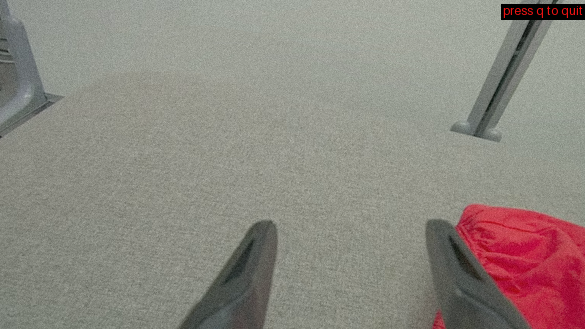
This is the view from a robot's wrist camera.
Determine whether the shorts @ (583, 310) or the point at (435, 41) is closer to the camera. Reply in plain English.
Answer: It looks like the shorts @ (583, 310) is nearer.
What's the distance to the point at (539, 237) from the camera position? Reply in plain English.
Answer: 23.0 centimetres.
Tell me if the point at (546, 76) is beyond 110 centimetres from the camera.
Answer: nope
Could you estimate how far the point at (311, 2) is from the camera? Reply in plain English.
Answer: The depth is 72.1 centimetres.
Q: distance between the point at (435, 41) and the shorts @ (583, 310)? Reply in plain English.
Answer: The distance is about 62.6 centimetres.
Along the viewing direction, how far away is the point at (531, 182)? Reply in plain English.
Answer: 36.6 centimetres, roughly.
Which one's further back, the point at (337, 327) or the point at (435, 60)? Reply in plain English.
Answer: The point at (435, 60) is further.
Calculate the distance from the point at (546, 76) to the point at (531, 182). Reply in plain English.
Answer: roughly 44.3 centimetres
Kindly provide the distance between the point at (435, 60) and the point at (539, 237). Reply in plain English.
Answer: Estimated: 56.4 centimetres.
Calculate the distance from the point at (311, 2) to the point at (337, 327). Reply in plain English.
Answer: Best guess: 64.2 centimetres.
